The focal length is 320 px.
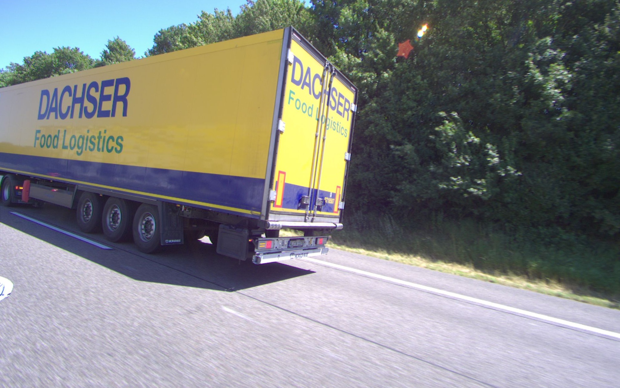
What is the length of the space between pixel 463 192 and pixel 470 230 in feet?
7.10

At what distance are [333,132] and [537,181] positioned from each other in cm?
1130

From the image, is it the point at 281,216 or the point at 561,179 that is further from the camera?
the point at 561,179

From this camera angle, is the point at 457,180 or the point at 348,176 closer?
the point at 348,176

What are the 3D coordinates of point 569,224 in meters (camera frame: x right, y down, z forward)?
(10.23, 0.81, 12.62)

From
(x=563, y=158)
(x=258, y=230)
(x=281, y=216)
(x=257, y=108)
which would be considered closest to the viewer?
(x=281, y=216)

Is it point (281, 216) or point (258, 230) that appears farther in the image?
point (258, 230)

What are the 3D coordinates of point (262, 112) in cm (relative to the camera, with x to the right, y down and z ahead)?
(-78, -137, 503)

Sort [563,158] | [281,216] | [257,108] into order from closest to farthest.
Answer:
[281,216] → [257,108] → [563,158]

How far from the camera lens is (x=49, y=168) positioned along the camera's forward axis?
895 centimetres

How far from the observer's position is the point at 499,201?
42.4ft

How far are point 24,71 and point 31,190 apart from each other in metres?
52.2

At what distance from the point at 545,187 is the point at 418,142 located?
5762 mm

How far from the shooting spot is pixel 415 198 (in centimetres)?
1465

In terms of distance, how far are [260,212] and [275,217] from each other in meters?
0.32

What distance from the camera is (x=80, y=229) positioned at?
8446 millimetres

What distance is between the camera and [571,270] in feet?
32.0

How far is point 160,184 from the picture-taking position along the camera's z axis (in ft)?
20.6

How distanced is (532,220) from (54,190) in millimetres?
16344

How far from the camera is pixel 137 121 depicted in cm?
680

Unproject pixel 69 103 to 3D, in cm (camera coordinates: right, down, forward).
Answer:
(-656, -258, 862)

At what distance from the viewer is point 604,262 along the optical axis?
1030 centimetres

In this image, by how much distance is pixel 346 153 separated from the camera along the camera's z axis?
4986 millimetres
